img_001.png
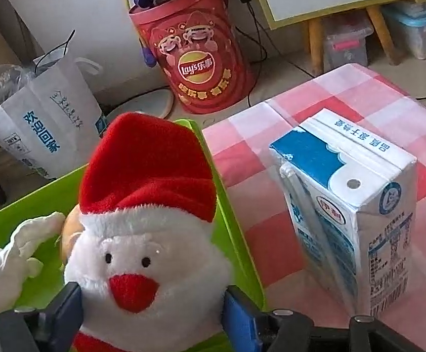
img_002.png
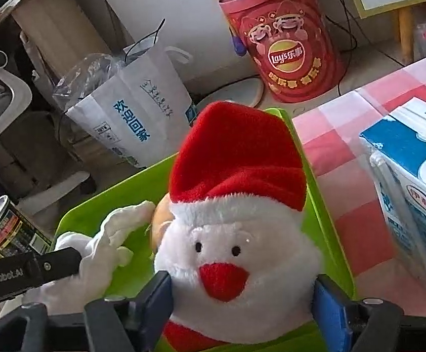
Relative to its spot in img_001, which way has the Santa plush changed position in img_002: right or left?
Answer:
Right
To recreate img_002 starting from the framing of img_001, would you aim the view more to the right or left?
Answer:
Left
